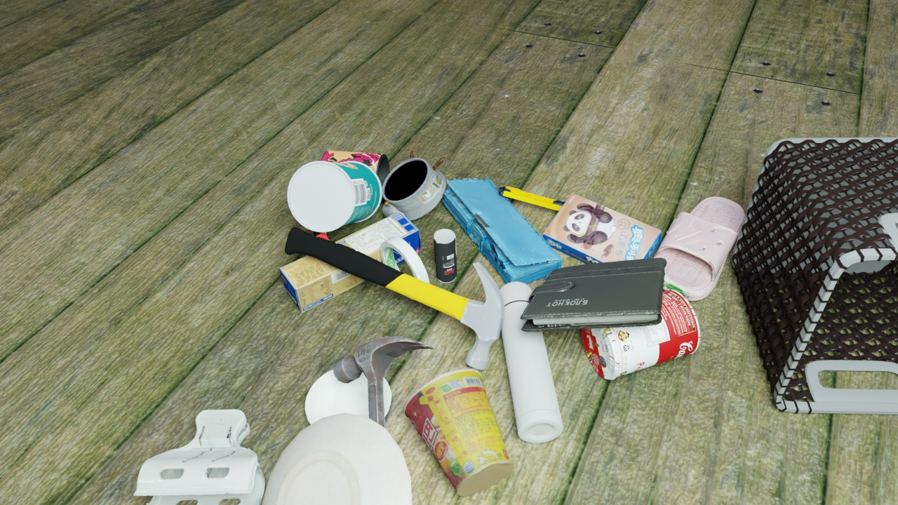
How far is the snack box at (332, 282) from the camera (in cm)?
95.2
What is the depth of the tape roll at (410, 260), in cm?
90.7
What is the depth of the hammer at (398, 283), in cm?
85.7
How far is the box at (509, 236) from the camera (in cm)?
99.9
